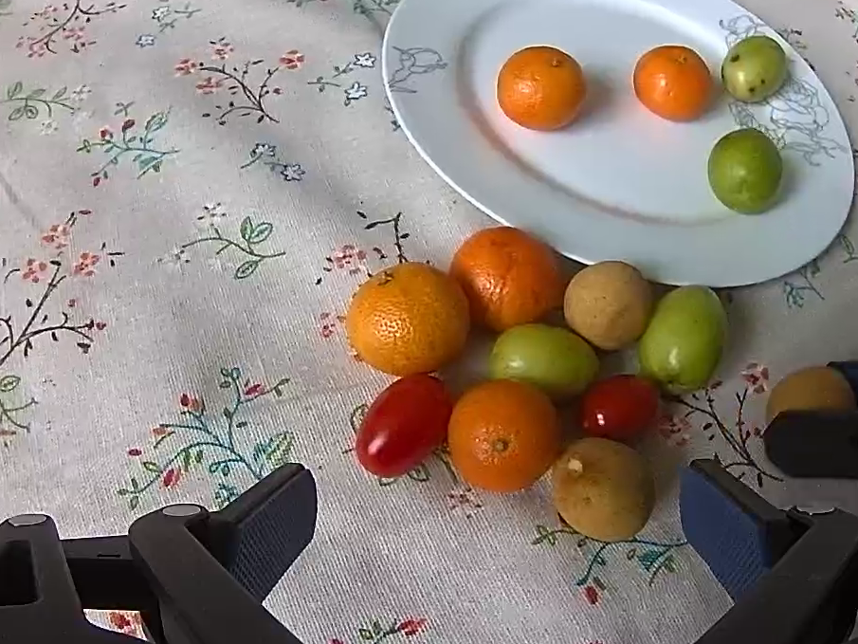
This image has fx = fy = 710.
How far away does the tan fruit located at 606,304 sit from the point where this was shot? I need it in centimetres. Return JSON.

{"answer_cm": 20.1}

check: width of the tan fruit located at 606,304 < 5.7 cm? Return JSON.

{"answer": true}

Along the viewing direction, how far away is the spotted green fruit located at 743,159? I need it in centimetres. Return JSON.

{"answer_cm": 24.0}

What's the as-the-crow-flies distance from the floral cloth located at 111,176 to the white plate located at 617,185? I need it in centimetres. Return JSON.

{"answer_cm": 18.6}

